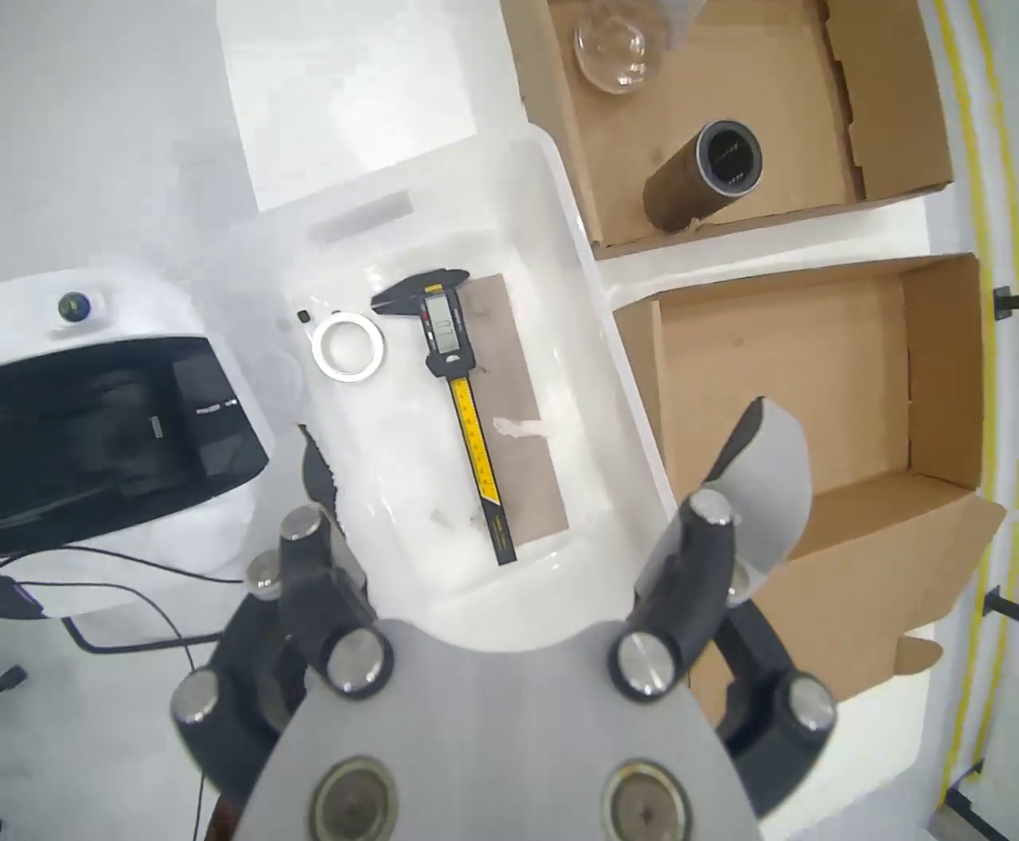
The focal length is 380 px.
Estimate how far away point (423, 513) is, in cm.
30.2
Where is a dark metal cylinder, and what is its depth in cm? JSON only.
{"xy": [704, 175], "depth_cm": 23.2}
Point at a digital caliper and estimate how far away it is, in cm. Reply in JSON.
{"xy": [463, 398], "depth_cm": 28.7}
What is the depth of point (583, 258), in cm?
20.4
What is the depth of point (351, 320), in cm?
26.7
